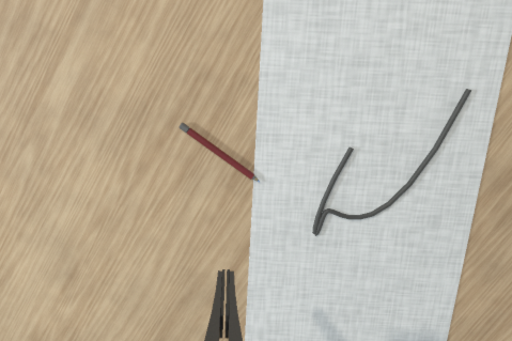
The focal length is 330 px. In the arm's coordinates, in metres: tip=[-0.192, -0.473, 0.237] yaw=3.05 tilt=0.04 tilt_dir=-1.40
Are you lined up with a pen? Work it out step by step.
Pen: pixel (217, 152)
Going straight down, the gripper lands at: (231, 178)
Error right in the image ≈ -0.016 m
Error up in the image ≈ 0.032 m
Image right, in the arm's axes = (cos(yaw), sin(yaw)) = (cos(3.05), sin(3.05)) = (-0.996, 0.091)
Image up, in the arm's axes = (-sin(yaw), cos(yaw)) = (-0.091, -0.996)
Move = error right × image right + error up × image up = -0.016 × (-0.996, 0.091) + 0.032 × (-0.091, -0.996) = (0.013, -0.033) m
Goal = tip + move = (-0.192, -0.473) + (0.013, -0.033) = (-0.179, -0.506) m
Length of the move = √(0.013² + (-0.033)²) = 0.035 m
Lined up (within 0.02 m)? 0.035 ≥ 0.02, so no
